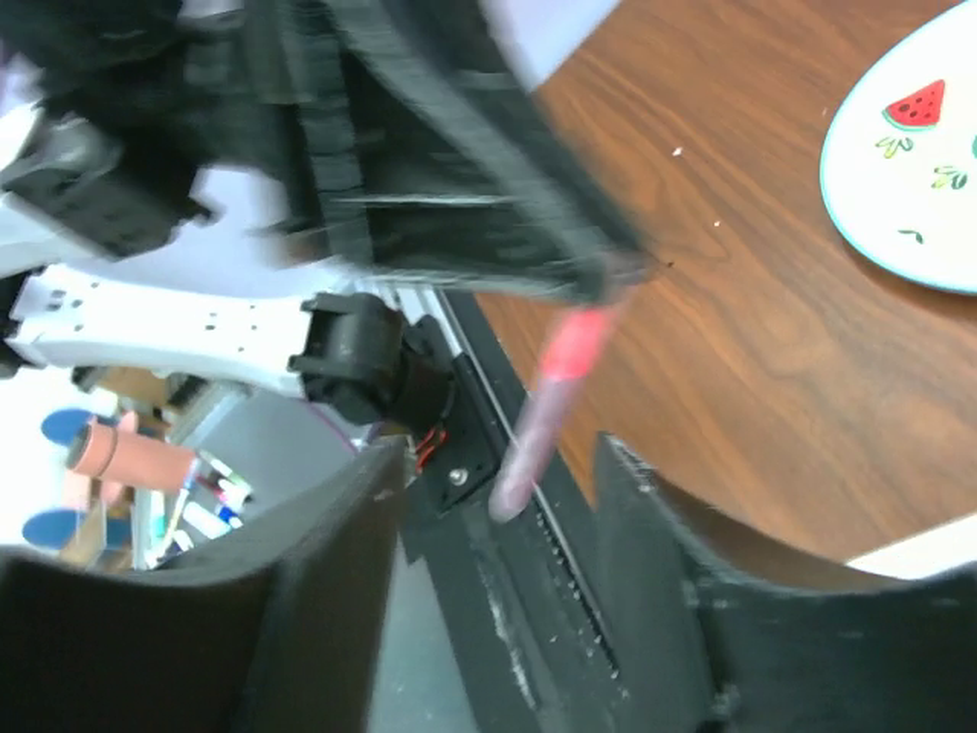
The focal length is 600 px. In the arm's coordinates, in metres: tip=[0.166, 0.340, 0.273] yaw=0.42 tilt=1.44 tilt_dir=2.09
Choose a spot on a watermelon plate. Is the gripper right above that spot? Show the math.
Watermelon plate: at (916, 199)
Spot straight below the gripper: (786, 594)
Error right in the image ~ 0.126 m
Error up in the image ~ 0.206 m
Image right, in the arm's axes = (cos(yaw), sin(yaw)) = (cos(0.42), sin(0.42)) = (0.913, 0.408)
Image up, in the arm's axes = (-sin(yaw), cos(yaw)) = (-0.408, 0.913)
Move = error right * image right + error up * image up = 0.126 * (0.913, 0.408) + 0.206 * (-0.408, 0.913) = (0.031, 0.239) m
Target = tip + move = (0.166, 0.340) + (0.031, 0.239) = (0.197, 0.579) m
Length of the move = sqrt(0.031**2 + 0.239**2) = 0.241 m
Lined up (within 0.02 m)? 0.241 >= 0.02, so no
